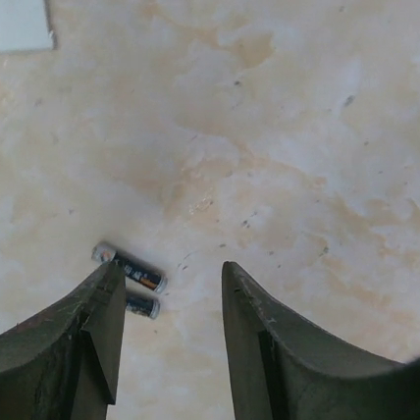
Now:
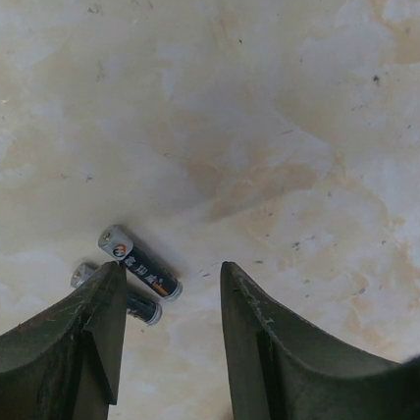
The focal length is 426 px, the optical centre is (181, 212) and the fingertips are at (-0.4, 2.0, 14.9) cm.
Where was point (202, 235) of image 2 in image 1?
[167, 234]
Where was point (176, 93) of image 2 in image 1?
[106, 136]
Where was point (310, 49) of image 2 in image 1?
[181, 80]
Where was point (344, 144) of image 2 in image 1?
[241, 134]
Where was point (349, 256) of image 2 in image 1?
[295, 221]
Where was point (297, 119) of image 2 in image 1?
[196, 127]
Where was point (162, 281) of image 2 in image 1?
[147, 275]
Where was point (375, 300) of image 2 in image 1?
[344, 256]
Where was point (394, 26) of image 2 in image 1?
[230, 47]
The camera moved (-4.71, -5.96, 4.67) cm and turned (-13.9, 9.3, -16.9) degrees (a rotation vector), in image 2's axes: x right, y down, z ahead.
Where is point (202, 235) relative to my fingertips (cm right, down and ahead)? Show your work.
Same point in image 1: (167, 234)
Lens distortion: small
Corrected for the turn = (167, 234) rotated by (13.9, -9.3, 16.9) degrees = (106, 115)
Parallax in y = 115 - 235 = -120 px
Pixels from centre = 115 - 212 = -97 px
Depth = (focal length * move down - pixels from centre * move ahead) / parallax = (426 * (-5.96) - (-97) * 4.67) / (-120) = (-2538.96 - (-452.99)) / (-120) = -2085.97 / (-120) = 17.4 cm
Right of the camera = (x - centre x) * depth / focal length = (202 - 181) * 17.4 / 426 = 0.9 cm
Down from the camera = (y - centre y) * depth / focal length = (235 - 212) * 17.4 / 426 = 0.9 cm
From the fingertips = (right, down, depth) - fingertips = (0.9, 0.9, 17.4) - (-0.4, 2.0, 14.9) = (1.3, -1.1, 2.5) cm
Between the fingers? no
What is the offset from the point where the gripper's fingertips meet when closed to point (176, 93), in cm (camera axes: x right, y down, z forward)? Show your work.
Same point in image 1: (106, 136)
Lens distortion: small
Corrected for the turn = (106, 136) rotated by (13.9, -9.3, 16.9) degrees = (68, -15)
Parallax in x = 68 - 176 = -108 px
Pixels from centre = 68 - 181 = -113 px
Depth = (focal length * move right - pixels from centre * move ahead) / parallax = (426 * (-4.71) - (-113) * 4.67) / (-108) = (-2006.46 - (-527.71)) / (-108) = -1478.75 / (-108) = 13.7 cm
Right of the camera = (x - centre x) * depth / focal length = (176 - 181) * 13.7 / 426 = -0.2 cm
Down from the camera = (y - centre y) * depth / focal length = (93 - 212) * 13.7 / 426 = -3.8 cm
From the fingertips = (right, down, depth) - fingertips = (-0.2, -3.8, 13.7) - (-0.4, 2.0, 14.9) = (0.2, -5.8, -1.2) cm
Between the fingers? no
